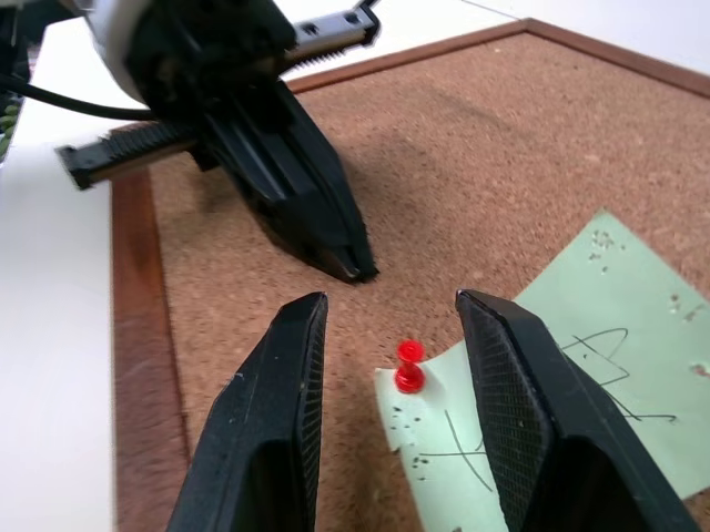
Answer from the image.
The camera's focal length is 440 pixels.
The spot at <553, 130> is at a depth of 0.199 metres.
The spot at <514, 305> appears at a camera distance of 0.085 metres.
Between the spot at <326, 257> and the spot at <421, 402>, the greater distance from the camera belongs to the spot at <326, 257>.
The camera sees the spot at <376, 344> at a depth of 0.125 metres.
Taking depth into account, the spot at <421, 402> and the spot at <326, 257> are 0.054 metres apart.
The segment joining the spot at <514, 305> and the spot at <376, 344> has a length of 0.049 metres.
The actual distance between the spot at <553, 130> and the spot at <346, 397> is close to 0.159 metres.
